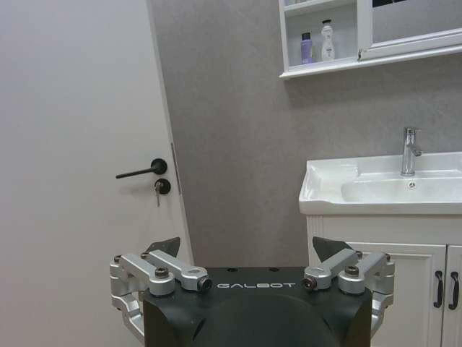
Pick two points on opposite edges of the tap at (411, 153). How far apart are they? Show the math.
True size ≈ 18.9 cm
Edge pixels: (411, 175), (413, 128)
Size in pixels = √((413 - 411)² + (175 - 128)²) = 47 px
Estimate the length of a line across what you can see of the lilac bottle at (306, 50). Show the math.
True size ≈ 11.9 cm
Edge pixels: (306, 32), (306, 63)
Size in pixels = 63 - 32 = 31 px
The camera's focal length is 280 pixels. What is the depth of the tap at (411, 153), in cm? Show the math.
Depth = focal length × true size / size in pixels = 280 × 18.9 / 47 = 112.6 cm
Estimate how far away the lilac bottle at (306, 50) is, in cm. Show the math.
Depth = focal length × true size / size in pixels = 280 × 11.9 / 31 = 107.5 cm
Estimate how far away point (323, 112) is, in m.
1.218
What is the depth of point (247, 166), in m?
1.390
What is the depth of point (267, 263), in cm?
149.8
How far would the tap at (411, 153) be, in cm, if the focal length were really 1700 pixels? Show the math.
Depth = focal length × true size / size in pixels = 1700 × 18.9 / 47 = 683.6 cm
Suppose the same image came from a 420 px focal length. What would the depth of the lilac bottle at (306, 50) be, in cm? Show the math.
Depth = focal length × true size / size in pixels = 420 × 11.9 / 31 = 161.2 cm
